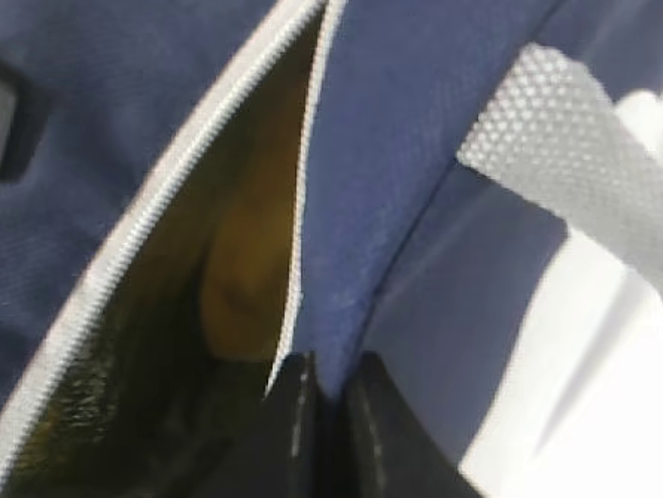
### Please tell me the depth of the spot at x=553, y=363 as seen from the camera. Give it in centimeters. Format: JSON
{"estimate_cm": 34.6}

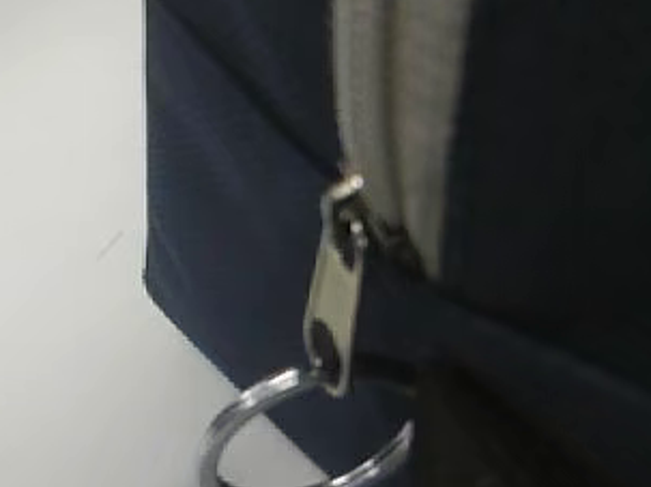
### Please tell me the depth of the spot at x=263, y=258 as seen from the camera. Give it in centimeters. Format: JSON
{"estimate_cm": 15.2}

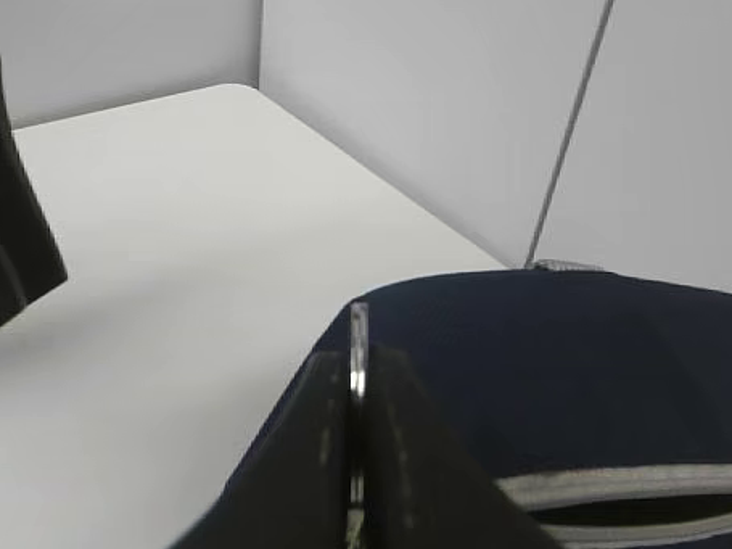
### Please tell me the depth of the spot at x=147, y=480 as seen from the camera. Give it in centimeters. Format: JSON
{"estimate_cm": 43.7}

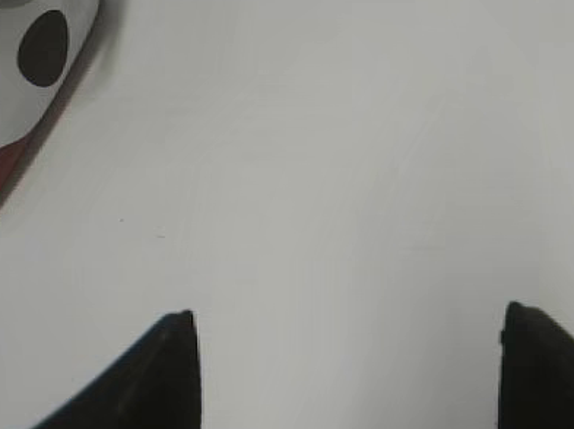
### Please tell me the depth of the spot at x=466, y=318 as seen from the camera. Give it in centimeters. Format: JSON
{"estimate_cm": 36.0}

